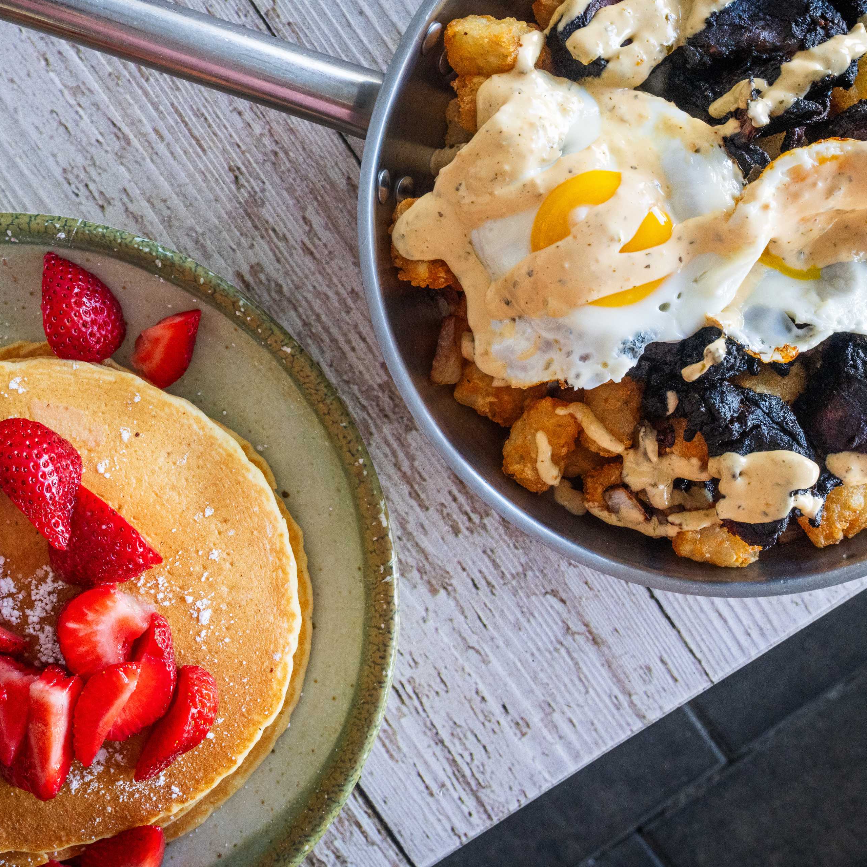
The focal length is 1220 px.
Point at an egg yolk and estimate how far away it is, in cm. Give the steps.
Position in the image: (568, 204)
Edge pixels: (531, 239), (619, 171)
Size in pixels = sqrt((619 - 531)^2 + (239 - 171)^2) = 111 px
Real size: about 3.1 cm
Distance from the camera = focal length * real size / size in pixels = 1220 * 3.1 / 111 = 34.1 cm
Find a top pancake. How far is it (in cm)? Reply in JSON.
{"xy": [190, 591], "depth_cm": 37.8}
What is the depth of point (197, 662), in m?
0.378
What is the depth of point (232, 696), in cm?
37.8
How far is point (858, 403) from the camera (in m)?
0.344
